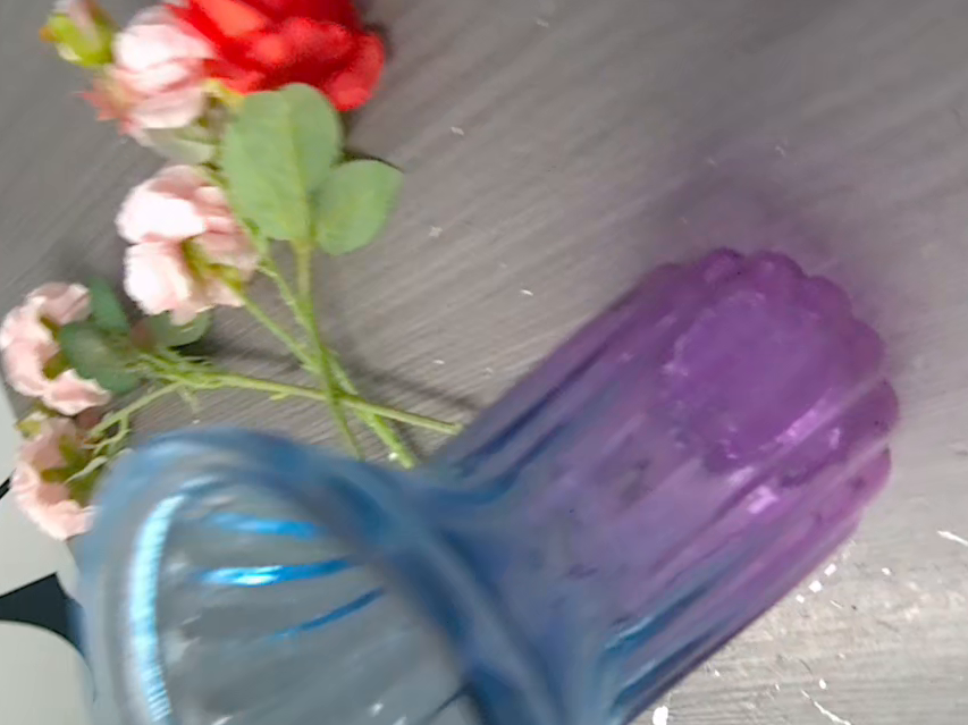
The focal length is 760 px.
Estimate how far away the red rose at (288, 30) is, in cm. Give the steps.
Real size: about 8.4 cm
Endpoints: (173, 10), (384, 48)
Size in the image = sqrt((384 - 173)^2 + (48 - 10)^2) = 214 px
Distance = focal length * real size / size in the image = 760 * 8.4 / 214 = 29.8 cm
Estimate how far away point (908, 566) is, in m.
0.272
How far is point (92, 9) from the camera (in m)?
0.362
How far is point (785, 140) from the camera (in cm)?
25.8
